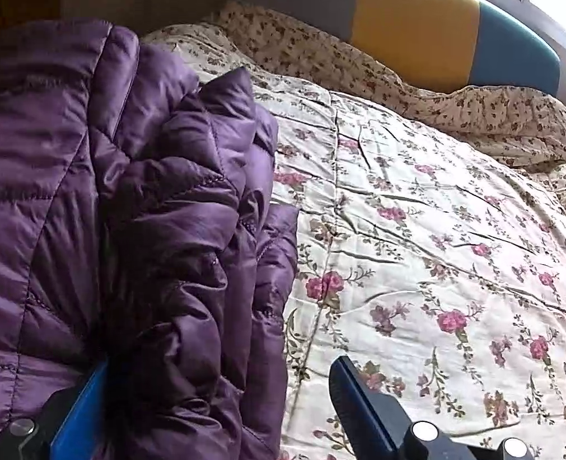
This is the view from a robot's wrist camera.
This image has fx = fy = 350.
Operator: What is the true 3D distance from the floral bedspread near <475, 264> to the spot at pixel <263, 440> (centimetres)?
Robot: ~24.9 centimetres
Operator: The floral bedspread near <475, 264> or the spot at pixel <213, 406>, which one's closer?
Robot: the spot at pixel <213, 406>
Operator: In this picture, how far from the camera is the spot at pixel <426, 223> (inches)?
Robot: ~11.7 inches
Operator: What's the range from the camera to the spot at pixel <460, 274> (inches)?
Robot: ~10.1 inches
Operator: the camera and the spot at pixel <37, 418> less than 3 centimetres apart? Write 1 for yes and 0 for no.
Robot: 0
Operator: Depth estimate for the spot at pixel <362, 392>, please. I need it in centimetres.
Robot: ~8.6 centimetres
